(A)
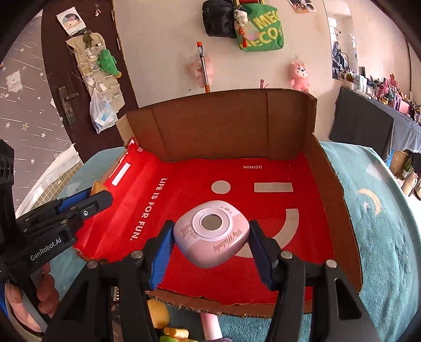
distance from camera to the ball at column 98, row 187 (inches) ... 6.7
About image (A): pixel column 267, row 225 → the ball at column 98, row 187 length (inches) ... 9.1
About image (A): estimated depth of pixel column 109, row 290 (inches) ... 2.2
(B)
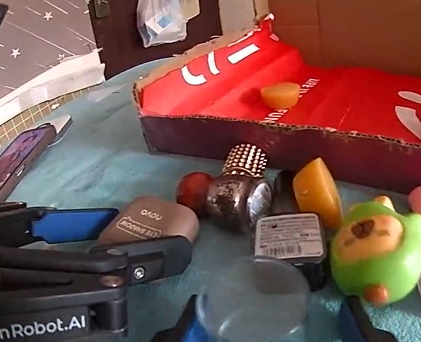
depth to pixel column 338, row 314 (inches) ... 4.0
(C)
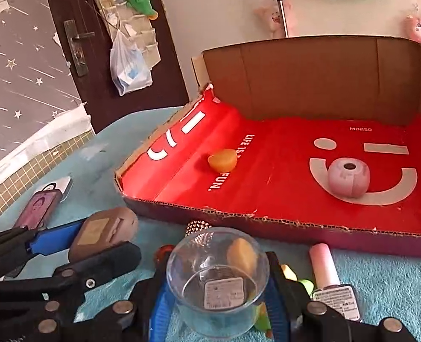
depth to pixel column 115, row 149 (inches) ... 20.4
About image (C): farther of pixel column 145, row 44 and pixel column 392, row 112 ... pixel column 145, row 44
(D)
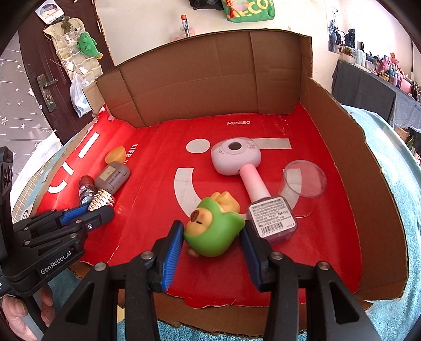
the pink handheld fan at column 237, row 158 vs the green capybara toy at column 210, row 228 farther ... pink handheld fan
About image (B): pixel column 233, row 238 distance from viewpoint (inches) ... 6.5
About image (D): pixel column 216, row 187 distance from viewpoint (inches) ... 6.4
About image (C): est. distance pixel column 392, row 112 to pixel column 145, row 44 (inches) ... 48.9
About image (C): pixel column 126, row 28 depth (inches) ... 43.0
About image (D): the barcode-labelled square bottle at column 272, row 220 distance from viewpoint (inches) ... 4.3
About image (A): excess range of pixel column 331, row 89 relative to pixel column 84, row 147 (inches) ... 5.0
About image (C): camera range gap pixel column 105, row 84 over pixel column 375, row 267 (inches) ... 35.5
